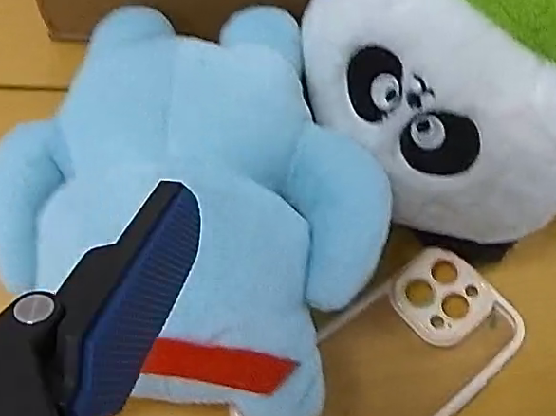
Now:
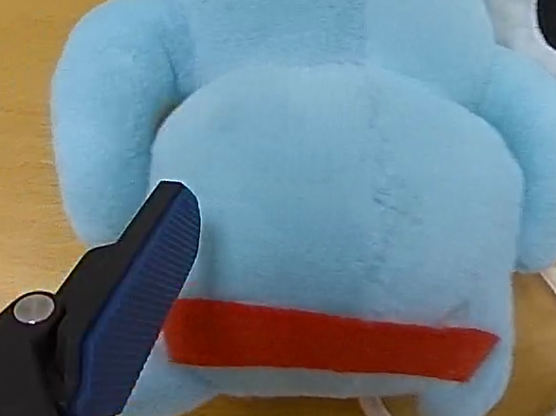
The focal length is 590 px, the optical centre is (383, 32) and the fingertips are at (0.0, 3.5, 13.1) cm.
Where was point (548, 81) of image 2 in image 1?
[351, 149]
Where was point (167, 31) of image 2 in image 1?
[52, 146]
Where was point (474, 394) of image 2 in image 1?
[281, 406]
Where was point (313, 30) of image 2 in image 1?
[137, 136]
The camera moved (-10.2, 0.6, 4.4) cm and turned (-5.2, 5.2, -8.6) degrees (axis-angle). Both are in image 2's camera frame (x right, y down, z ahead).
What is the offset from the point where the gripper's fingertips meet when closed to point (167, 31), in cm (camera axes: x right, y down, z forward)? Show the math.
Same point in image 1: (52, 146)
Lens distortion: too large to triangulate
Estimated depth ≈ 16.3 cm
Right of the camera ≈ -6.3 cm
Down from the camera ≈ 0.0 cm
Offset = (right, down, depth) - fingertips = (-6.3, 0.0, 16.3) - (0.0, 3.5, 13.1) = (-6.3, -3.5, 3.2) cm
If I closed now, would that point be between the fingertips? no
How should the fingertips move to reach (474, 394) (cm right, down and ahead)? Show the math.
Same point in image 1: (281, 406)
Lens distortion: too large to triangulate
Estimated depth ≈ 14.8 cm
Right of the camera ≈ 2.7 cm
Down from the camera ≈ 10.6 cm
Offset = (right, down, depth) - fingertips = (2.7, 10.6, 14.8) - (0.0, 3.5, 13.1) = (2.7, 7.1, 1.7) cm
If I closed now, would that point be between the fingertips? no
